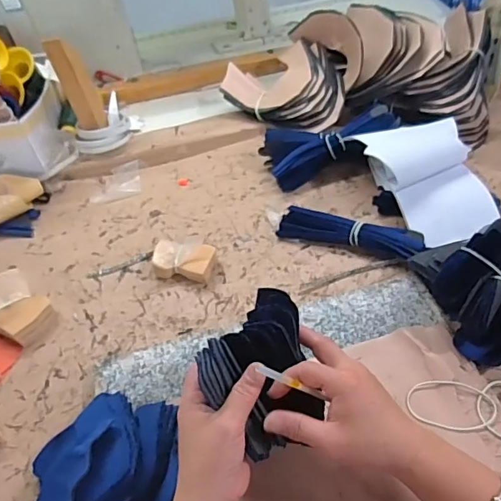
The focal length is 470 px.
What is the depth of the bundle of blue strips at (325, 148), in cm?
72.8
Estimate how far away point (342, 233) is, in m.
0.63
